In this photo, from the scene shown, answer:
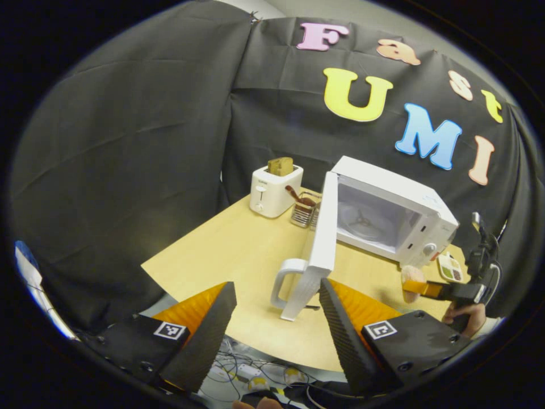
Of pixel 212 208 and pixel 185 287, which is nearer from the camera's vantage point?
pixel 185 287

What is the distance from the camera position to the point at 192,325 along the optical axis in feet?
0.237

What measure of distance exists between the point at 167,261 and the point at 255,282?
0.874 feet

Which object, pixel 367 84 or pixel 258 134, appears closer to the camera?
pixel 367 84

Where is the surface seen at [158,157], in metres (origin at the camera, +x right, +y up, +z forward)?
(-0.501, 0.235, 0.656)

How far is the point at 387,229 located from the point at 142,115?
109.5 centimetres

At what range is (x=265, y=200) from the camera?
65.8cm

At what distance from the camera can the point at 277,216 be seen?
0.698m

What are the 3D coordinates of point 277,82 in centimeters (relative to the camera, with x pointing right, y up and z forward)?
(2.2, 73.4, 75.8)

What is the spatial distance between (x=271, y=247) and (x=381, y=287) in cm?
39.0

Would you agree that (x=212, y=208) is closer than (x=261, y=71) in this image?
No

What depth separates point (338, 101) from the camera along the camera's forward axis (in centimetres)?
72.3

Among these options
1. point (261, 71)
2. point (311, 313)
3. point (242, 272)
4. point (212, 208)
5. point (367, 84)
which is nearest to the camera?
point (311, 313)

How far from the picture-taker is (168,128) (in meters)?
0.632

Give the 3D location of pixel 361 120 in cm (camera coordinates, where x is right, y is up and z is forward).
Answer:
(43.8, 47.6, 73.2)

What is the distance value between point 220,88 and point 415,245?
1146mm

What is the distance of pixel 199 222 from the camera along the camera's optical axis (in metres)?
1.053

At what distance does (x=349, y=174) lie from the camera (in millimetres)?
499

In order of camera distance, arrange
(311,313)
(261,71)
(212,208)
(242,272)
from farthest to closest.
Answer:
(212,208), (261,71), (242,272), (311,313)

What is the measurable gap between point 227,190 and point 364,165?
0.858 metres

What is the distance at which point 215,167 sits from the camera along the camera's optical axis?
0.993m

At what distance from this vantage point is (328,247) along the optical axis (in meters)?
0.228

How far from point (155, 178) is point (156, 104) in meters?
0.370
